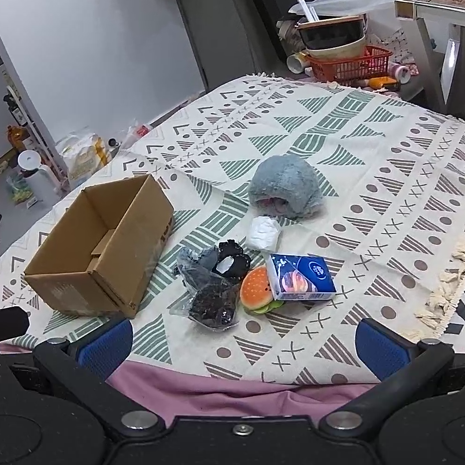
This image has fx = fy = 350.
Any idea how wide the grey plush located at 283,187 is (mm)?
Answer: From the image, the width of the grey plush located at 283,187 is estimated at 94 mm.
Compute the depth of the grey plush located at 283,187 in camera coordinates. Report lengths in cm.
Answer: The grey plush located at 283,187 has a depth from the camera of 43.1 cm.
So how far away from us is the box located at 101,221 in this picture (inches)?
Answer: The box located at 101,221 lies at roughly 23.1 in from the camera.
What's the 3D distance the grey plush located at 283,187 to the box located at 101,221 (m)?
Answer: Measured point to point, the grey plush located at 283,187 and the box located at 101,221 are 0.342 m apart.
